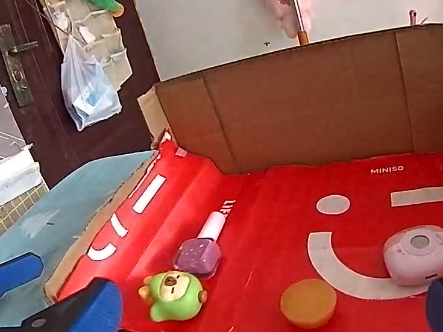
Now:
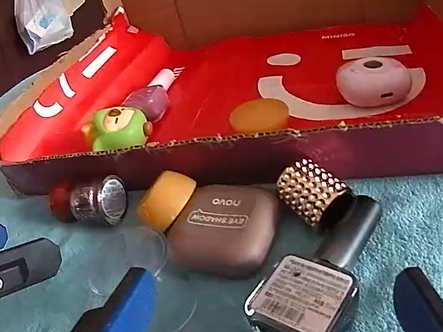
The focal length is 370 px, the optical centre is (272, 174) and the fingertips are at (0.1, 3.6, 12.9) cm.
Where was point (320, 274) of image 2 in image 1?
out of view
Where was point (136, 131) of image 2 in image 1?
[192, 300]
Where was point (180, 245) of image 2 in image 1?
out of view
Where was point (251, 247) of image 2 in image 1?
out of view
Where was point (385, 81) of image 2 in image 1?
[430, 264]
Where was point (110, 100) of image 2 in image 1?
[163, 245]
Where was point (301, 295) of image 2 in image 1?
out of view
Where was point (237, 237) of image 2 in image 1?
out of view
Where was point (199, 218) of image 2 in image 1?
out of view
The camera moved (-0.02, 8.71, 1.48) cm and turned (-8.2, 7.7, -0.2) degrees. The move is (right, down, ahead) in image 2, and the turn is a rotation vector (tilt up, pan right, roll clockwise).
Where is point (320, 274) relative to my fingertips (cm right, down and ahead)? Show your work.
In image 1: out of view, so can't triangulate
Estimated depth ≈ 13.2 cm
Right of the camera = (x − centre x) × depth / focal length = (320 − 272) × 13.2 / 370 = 1.7 cm
Down from the camera = (y − centre y) × depth / focal length = (274 − 174) × 13.2 / 370 = 3.6 cm
From the fingertips = (right, down, depth) − fingertips = (1.7, 3.6, 13.2) − (0.1, 3.6, 12.9) = (1.6, 0.0, 0.3) cm
Would the fingertips close on that exact spot? yes
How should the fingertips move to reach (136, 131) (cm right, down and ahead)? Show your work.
In image 1: (192, 300)
Lens distortion: too large to triangulate
Estimated depth ≈ 24.2 cm
Right of the camera ≈ -9.4 cm
Down from the camera ≈ -3.0 cm
From the fingertips = (right, down, depth) − fingertips = (-9.4, -3.0, 24.2) − (0.1, 3.6, 12.9) = (-9.5, -6.6, 11.3) cm
Would the fingertips close on that exact spot? no
